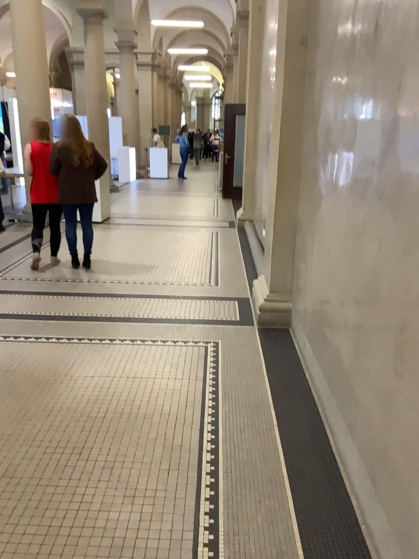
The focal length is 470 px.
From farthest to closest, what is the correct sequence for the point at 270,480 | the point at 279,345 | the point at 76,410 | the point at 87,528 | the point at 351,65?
the point at 279,345, the point at 76,410, the point at 351,65, the point at 270,480, the point at 87,528

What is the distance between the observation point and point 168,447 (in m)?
2.32

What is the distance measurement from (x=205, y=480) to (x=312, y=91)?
247 cm

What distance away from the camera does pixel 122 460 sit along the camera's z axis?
2213 mm

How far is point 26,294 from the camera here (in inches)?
172

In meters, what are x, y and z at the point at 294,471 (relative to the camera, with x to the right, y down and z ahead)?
(0.39, 0.91, 2.18)

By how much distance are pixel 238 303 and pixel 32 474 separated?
8.10ft

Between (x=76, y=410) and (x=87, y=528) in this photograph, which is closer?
(x=87, y=528)

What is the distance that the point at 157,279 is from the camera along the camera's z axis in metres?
4.87

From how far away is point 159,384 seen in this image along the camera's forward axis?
2.89 meters

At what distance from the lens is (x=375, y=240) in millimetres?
1897

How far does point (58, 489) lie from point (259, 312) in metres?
2.40

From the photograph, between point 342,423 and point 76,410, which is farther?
point 76,410

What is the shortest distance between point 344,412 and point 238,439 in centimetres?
56

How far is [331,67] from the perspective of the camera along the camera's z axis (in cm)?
268

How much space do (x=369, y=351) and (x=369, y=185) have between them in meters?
0.71

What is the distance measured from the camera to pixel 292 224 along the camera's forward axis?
145 inches

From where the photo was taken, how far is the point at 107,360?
10.4 feet

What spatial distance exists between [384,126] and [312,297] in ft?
4.58

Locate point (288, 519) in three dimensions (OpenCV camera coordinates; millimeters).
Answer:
(319, 994, 1914)

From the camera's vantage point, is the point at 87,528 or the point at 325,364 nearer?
the point at 87,528

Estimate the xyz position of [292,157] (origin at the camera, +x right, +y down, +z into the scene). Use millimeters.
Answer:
(634, -931, 3596)

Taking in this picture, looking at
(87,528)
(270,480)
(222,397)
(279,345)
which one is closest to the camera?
(87,528)
